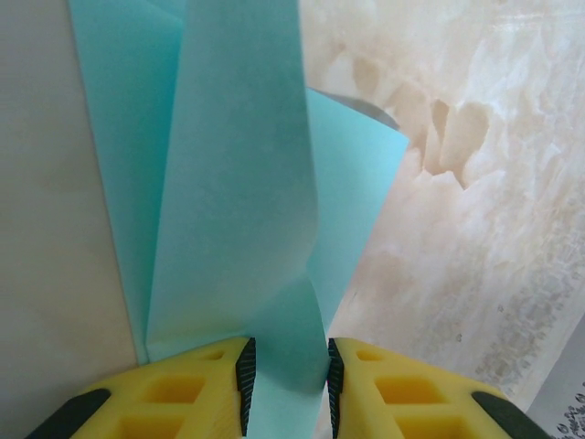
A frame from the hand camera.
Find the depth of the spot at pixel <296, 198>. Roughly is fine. The depth is 8 centimetres.
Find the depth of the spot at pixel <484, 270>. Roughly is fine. The depth is 18 centimetres.
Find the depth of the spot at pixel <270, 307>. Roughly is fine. The depth is 8 centimetres.
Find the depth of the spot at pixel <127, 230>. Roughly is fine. The depth is 6 centimetres.
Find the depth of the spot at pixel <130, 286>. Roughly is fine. The depth is 7 centimetres.
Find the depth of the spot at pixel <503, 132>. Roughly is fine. The depth is 14 centimetres.
